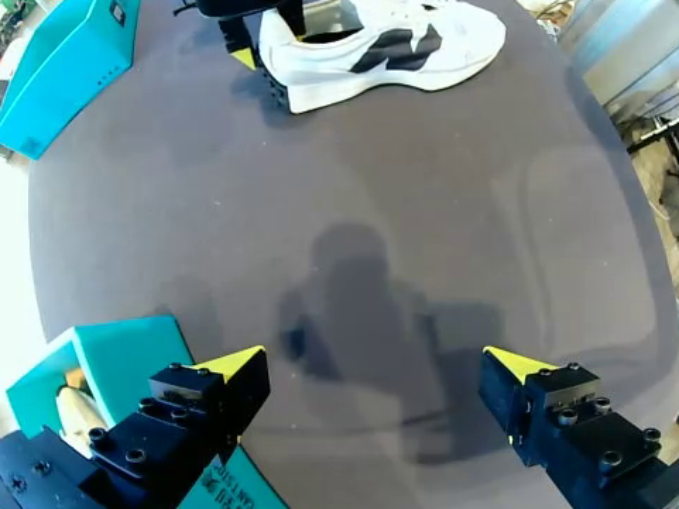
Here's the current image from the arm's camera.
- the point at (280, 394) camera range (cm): 27.4
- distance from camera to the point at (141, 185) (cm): 30.5
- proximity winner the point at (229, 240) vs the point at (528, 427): point at (528, 427)
